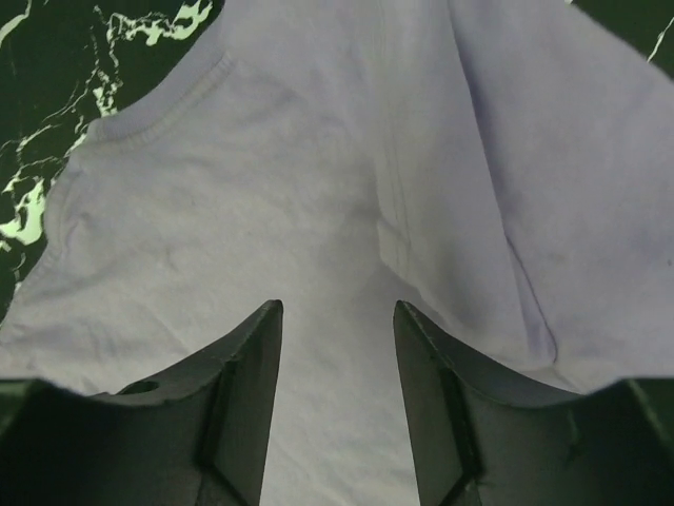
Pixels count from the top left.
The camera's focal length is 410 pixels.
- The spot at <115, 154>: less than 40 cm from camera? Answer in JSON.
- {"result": true}
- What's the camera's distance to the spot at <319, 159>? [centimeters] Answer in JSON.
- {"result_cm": 20.0}
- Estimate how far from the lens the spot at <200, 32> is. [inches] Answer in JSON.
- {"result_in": 8.6}
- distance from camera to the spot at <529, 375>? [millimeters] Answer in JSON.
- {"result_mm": 175}
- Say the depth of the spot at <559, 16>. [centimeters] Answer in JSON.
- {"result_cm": 17.6}
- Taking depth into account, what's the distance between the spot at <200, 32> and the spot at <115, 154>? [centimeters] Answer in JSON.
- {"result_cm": 8.1}
